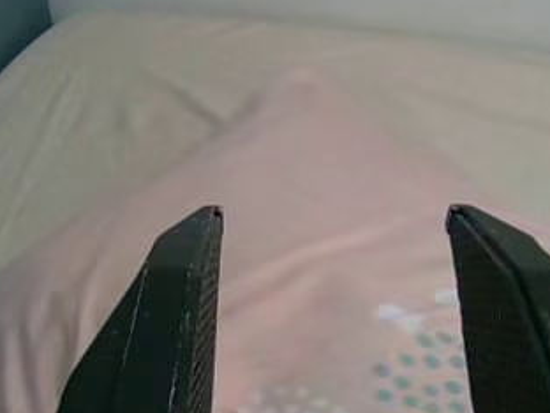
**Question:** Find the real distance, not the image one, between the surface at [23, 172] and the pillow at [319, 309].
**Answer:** roughly 46.6 centimeters

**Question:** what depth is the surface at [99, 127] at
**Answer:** roughly 79.5 centimeters

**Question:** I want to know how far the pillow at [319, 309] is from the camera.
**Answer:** roughly 38.5 centimeters

